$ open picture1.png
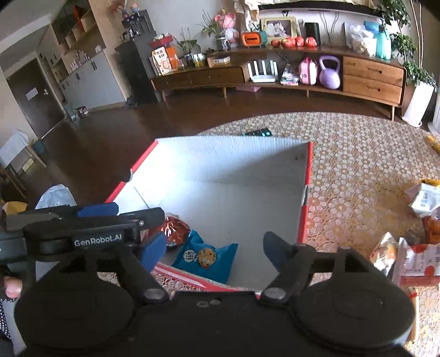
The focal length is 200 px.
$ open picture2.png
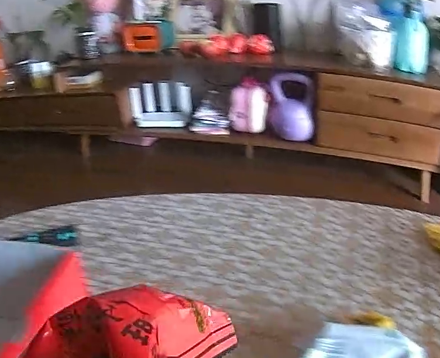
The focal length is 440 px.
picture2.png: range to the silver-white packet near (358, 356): 33 centimeters.
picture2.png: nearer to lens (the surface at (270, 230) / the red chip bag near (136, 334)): The red chip bag near (136, 334).
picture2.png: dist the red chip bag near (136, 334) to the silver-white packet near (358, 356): 27 centimeters.
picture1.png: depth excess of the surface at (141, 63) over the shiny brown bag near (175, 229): 165 centimeters.
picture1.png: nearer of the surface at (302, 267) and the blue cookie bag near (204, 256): The surface at (302, 267).
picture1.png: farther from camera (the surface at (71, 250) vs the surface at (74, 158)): The surface at (74, 158).
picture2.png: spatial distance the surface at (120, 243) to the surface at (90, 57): 162 centimeters.
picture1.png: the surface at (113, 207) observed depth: 23 centimeters.
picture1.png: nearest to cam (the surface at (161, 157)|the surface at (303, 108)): The surface at (161, 157).
